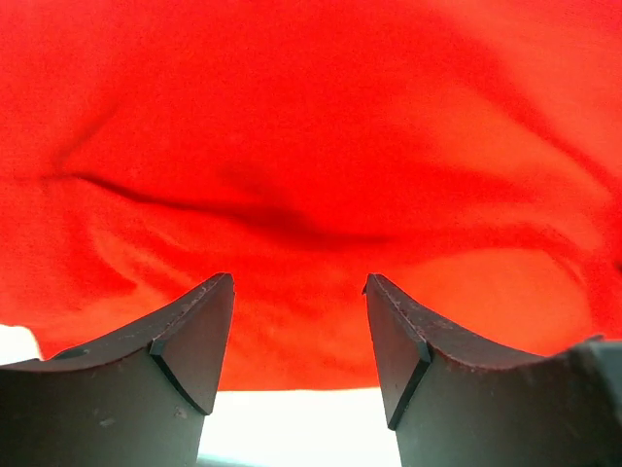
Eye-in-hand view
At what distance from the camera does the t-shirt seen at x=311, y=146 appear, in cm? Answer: In camera coordinates, the t-shirt seen at x=311, y=146 has a depth of 16.6 cm.
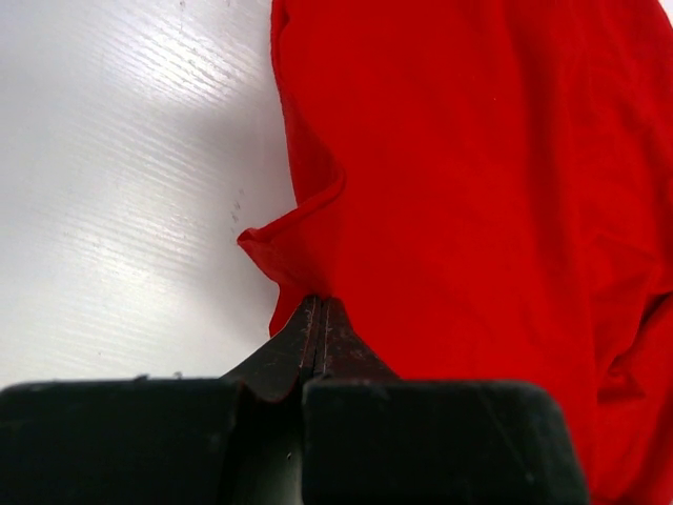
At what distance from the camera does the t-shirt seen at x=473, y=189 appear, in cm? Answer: In camera coordinates, the t-shirt seen at x=473, y=189 has a depth of 26.4 cm.
